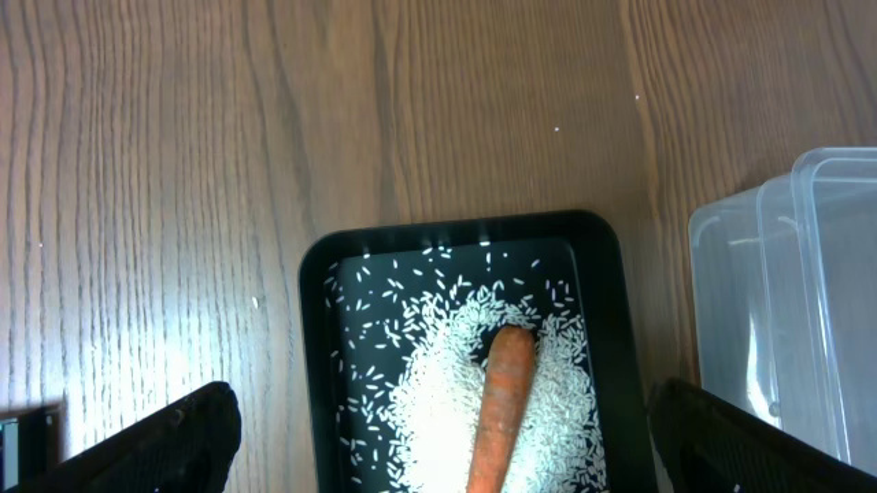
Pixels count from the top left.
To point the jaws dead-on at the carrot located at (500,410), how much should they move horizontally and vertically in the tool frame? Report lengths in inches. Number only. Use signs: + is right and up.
[1.4, -4.9]

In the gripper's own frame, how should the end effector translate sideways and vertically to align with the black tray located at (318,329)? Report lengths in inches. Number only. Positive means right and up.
[-2.8, -3.3]

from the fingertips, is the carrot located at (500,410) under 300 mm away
Yes

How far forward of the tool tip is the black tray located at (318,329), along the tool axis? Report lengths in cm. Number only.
13.9

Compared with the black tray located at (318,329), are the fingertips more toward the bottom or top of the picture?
Bottom

